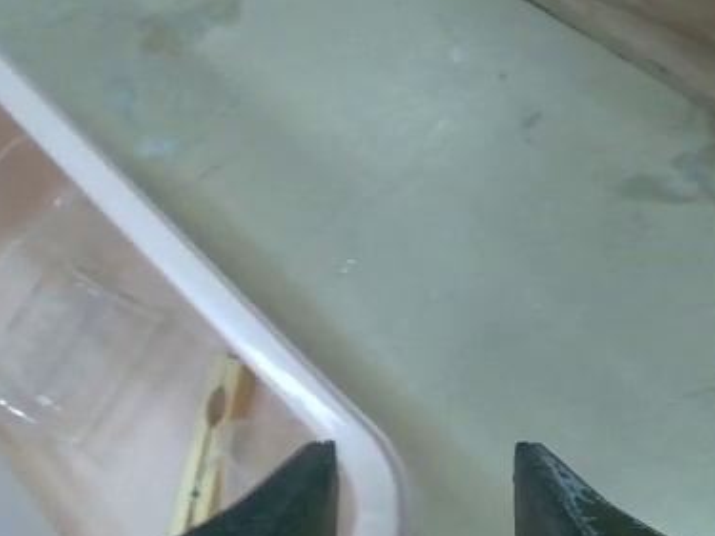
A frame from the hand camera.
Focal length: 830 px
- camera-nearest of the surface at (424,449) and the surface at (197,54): The surface at (424,449)
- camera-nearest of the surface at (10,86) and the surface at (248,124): The surface at (10,86)
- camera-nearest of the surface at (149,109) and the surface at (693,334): The surface at (693,334)
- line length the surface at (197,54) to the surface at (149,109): 0.039 m
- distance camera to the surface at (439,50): 0.412 m
